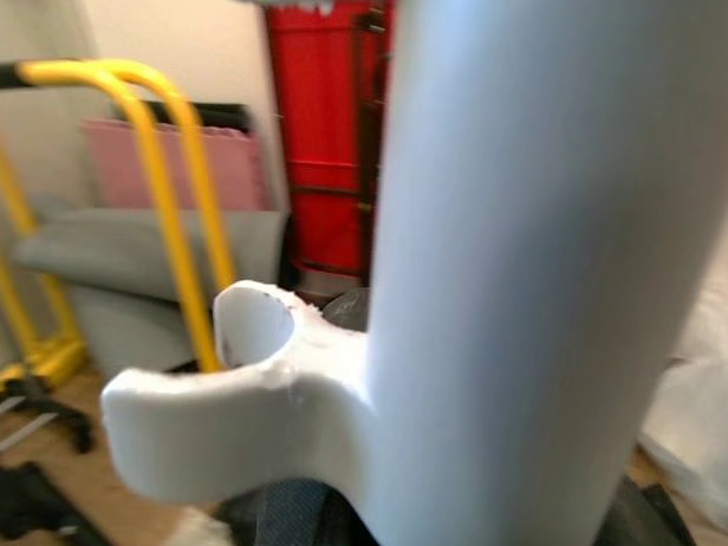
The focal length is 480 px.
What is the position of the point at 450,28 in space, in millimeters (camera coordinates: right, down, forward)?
(10, -29, 56)

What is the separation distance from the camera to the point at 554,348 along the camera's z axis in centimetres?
6.2

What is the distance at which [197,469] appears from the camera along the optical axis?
0.261 ft

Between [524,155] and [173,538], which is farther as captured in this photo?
[173,538]

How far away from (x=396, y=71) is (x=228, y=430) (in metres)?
0.058

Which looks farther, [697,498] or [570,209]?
[697,498]

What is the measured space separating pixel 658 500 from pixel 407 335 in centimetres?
5.5

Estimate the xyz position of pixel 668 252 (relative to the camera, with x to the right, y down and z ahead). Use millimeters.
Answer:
(42, -3, 66)

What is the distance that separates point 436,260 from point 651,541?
53 millimetres

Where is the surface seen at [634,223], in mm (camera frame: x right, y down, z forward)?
(35, -6, 62)

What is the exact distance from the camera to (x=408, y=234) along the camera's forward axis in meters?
0.065

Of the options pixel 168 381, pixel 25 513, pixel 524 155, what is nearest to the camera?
pixel 524 155

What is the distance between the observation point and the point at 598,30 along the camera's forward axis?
0.063 metres

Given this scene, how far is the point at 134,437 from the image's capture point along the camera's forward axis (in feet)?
0.262

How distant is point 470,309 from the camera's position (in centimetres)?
6.1

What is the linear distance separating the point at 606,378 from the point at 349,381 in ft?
0.115

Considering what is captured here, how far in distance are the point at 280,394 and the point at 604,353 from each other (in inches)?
1.74

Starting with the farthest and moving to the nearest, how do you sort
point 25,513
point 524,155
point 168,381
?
point 25,513 > point 168,381 > point 524,155

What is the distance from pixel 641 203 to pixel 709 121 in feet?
0.042

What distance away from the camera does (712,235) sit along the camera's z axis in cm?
6.9

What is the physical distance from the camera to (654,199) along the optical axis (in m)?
0.062

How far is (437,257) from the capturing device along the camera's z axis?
2.46 inches

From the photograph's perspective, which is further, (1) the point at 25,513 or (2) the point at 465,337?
(1) the point at 25,513
